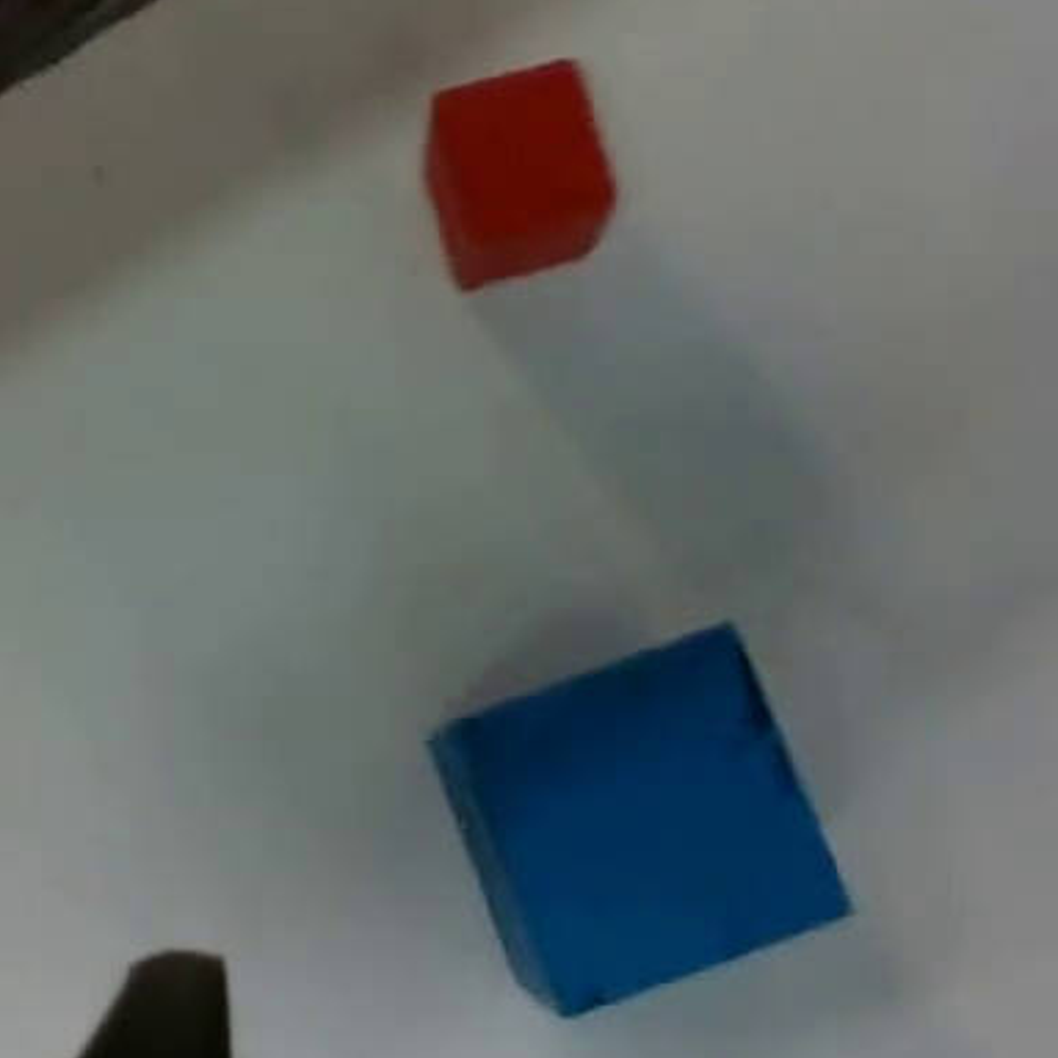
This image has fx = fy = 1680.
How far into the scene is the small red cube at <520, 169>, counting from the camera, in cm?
About 30.1 centimeters.
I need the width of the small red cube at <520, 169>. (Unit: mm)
Somewhere near 34 millimeters.
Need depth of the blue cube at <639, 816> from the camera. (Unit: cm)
26.2 centimeters or so.
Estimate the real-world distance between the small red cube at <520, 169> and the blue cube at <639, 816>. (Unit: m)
About 0.118 meters.
